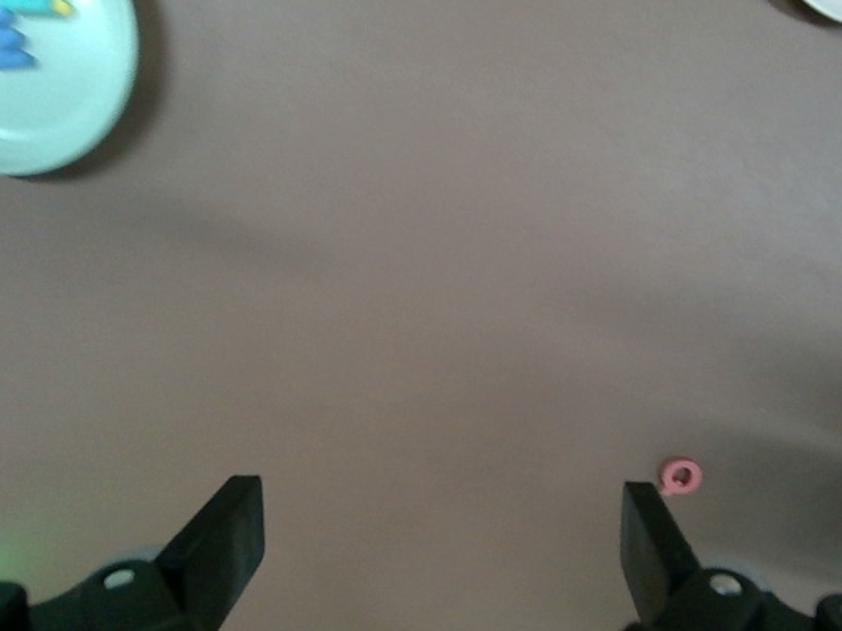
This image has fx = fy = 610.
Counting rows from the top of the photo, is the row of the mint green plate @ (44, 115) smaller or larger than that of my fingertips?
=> Smaller.
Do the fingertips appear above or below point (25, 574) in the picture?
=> Above.
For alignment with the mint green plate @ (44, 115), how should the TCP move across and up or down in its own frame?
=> Left by 11.9 inches; up by 6.1 inches.
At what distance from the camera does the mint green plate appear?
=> 17.0 inches.
